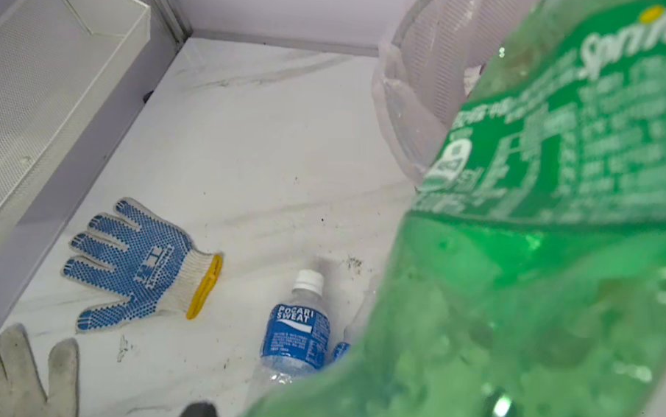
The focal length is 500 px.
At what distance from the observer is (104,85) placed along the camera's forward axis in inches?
22.57

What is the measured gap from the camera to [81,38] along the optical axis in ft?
2.190

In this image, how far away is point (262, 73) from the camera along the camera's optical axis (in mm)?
769

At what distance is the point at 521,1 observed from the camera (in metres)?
0.394

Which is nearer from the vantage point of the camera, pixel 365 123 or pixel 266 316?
pixel 266 316

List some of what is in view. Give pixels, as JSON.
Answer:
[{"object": "green plastic bottle", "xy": [593, 141]}]

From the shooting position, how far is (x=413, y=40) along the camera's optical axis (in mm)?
366

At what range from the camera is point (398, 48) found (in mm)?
351

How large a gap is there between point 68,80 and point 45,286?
252mm

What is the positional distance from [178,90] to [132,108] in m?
0.077

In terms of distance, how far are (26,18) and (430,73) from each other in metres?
0.511

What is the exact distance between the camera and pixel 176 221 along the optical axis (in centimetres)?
66.7

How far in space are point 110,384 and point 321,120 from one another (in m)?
0.393

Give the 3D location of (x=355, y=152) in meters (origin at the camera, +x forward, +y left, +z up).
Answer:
(0.662, -0.030, 0.075)

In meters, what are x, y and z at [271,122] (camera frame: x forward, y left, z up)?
(0.718, 0.089, 0.121)

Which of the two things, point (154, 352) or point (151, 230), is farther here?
point (151, 230)

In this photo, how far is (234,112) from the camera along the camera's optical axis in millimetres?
741
